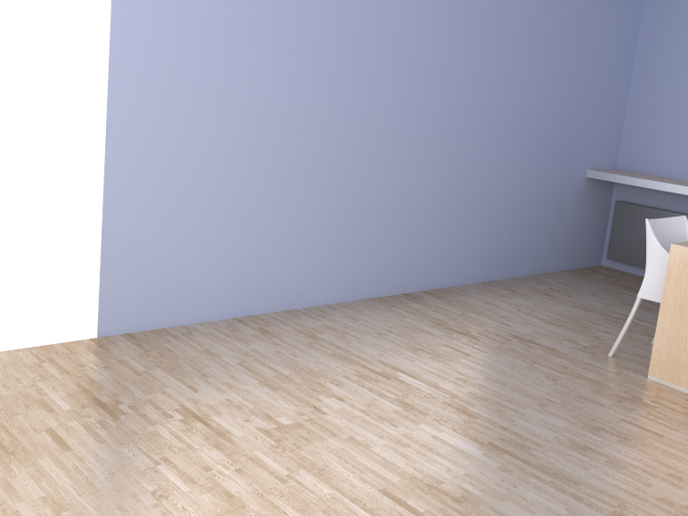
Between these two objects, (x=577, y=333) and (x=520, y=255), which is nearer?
(x=577, y=333)

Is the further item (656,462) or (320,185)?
(320,185)

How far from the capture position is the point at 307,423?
10.5 ft

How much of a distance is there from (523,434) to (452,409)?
332 millimetres

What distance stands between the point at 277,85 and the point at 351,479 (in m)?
2.29

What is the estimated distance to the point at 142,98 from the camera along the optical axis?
3.77 meters

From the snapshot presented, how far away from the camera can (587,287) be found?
6.01 metres

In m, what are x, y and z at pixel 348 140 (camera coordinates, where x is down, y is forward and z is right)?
(-0.70, 4.67, 0.03)

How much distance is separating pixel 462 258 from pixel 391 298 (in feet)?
2.49

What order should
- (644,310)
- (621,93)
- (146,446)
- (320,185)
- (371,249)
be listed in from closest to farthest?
(146,446) → (320,185) → (371,249) → (644,310) → (621,93)

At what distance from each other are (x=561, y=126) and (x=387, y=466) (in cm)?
389

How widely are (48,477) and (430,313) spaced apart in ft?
9.08

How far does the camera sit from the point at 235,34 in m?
4.01

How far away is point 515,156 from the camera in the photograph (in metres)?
5.75

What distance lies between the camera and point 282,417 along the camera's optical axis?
323cm

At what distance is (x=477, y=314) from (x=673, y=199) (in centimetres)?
241

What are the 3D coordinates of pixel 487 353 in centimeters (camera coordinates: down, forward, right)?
(51, 426, 77)

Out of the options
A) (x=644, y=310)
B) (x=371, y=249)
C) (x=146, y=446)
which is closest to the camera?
(x=146, y=446)

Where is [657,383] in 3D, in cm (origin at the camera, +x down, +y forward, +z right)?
(64, 406, 160)

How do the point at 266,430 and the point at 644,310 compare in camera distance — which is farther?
the point at 644,310

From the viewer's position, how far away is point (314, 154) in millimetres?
4528

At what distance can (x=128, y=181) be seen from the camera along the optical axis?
12.5ft

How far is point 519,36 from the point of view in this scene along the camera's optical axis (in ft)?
17.9
